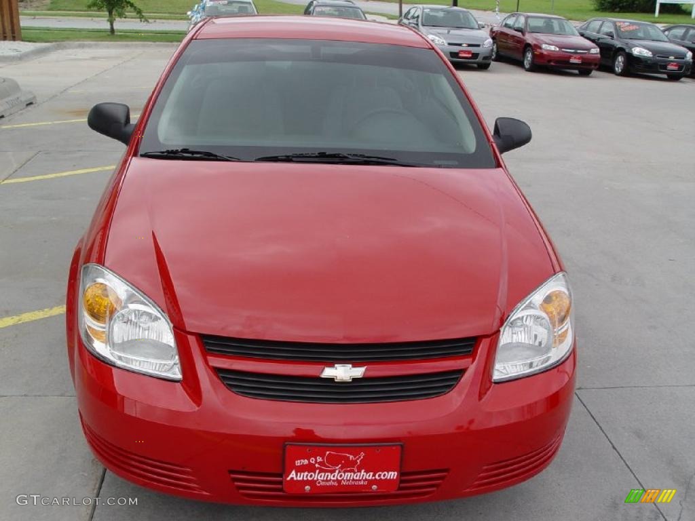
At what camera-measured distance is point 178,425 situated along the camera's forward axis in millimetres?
2250

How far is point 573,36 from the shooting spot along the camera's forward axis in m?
19.8

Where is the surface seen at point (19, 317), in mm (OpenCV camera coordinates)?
(-1827, 316, 4262)

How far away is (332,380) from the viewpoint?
2.30m

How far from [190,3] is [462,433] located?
1634 inches

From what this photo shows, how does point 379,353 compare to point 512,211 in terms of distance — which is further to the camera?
point 512,211

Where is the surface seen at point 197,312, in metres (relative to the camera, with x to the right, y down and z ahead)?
(-0.46, 0.16, 2.35)

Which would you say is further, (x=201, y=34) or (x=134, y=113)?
(x=134, y=113)

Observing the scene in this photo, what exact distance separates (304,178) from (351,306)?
0.91 metres

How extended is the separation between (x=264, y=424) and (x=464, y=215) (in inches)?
47.1

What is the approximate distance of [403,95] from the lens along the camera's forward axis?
383 centimetres

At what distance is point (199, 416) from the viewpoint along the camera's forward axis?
225 centimetres

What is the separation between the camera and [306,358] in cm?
231

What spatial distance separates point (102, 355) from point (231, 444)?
20.8 inches

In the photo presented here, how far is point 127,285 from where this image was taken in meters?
2.46

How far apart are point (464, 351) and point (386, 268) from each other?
39cm

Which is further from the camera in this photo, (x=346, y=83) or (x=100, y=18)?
(x=100, y=18)

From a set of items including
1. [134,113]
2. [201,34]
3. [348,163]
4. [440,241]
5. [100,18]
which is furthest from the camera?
[100,18]

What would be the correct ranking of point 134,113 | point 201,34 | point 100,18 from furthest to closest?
point 100,18
point 134,113
point 201,34

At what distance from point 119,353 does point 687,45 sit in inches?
867

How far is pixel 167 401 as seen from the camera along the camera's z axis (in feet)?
7.48

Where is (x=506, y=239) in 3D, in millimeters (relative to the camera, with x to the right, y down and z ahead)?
(589, -79, 2832)

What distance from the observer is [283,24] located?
4215 millimetres
